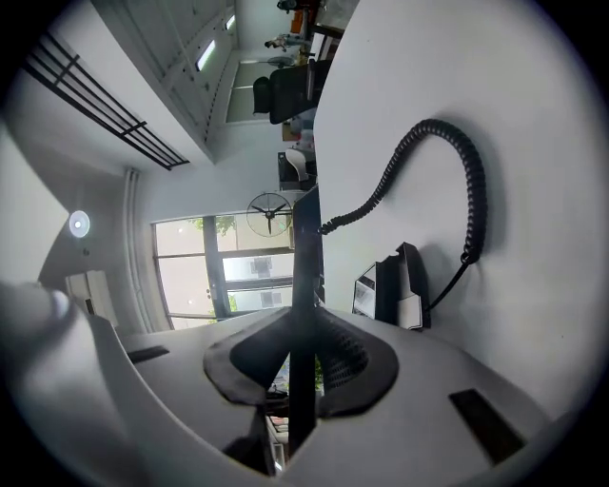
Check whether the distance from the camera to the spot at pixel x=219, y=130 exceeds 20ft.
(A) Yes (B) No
B
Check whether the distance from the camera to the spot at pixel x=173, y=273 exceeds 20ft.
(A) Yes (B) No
B
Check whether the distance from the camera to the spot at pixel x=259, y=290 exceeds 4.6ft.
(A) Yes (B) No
A
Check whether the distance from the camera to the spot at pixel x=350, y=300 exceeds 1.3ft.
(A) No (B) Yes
A
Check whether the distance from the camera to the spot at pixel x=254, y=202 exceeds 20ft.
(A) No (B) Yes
A
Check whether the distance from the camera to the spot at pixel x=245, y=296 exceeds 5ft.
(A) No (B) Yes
B
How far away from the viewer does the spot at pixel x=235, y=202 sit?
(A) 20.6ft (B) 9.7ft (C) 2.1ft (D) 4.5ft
B
